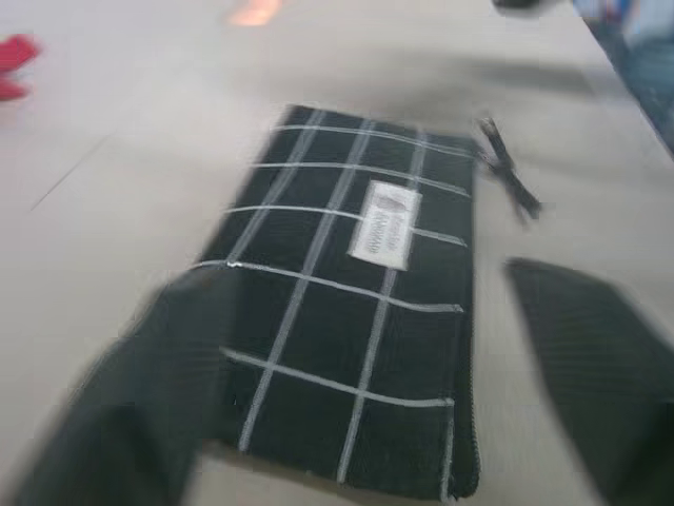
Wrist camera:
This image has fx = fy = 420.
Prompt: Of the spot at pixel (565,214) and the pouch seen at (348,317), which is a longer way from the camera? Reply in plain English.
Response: The spot at pixel (565,214) is further.

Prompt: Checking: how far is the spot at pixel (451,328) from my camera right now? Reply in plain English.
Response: It's 16.3 cm away.

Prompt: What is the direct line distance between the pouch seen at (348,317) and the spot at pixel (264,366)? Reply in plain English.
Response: About 3.6 cm apart.

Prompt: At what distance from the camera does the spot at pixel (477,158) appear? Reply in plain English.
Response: 26.1 cm.

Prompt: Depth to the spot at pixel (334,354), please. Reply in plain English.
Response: The depth is 15.0 cm.

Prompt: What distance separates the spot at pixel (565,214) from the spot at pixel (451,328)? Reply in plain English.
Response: Straight line: 12.1 cm.

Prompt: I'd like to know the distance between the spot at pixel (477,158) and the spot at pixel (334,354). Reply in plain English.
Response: approx 17.2 cm

